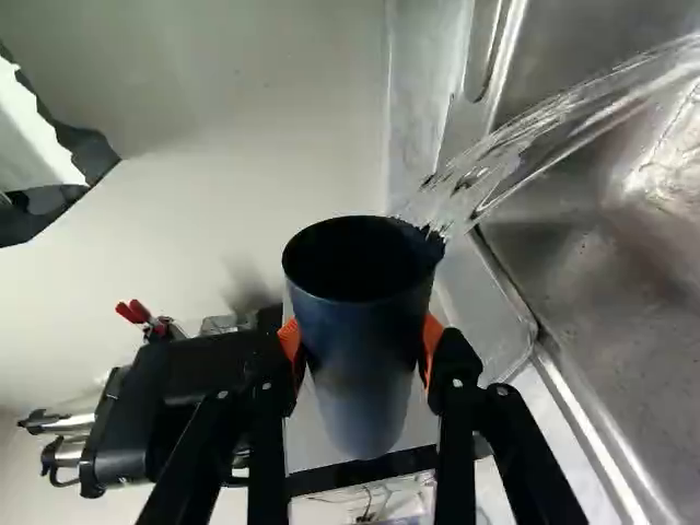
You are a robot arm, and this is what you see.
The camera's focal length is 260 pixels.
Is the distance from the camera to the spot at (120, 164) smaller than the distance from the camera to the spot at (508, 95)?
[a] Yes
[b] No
[b]

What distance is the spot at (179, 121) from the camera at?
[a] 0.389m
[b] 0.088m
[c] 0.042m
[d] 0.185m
[a]

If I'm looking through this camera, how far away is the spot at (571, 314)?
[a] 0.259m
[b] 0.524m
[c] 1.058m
[a]

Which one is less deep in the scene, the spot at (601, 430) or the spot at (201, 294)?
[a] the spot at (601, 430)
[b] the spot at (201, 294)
[a]

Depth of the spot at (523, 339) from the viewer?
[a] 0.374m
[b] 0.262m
[b]

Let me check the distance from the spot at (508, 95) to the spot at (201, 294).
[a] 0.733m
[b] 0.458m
[a]

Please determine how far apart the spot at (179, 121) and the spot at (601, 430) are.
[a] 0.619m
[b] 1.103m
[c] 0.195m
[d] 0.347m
[a]

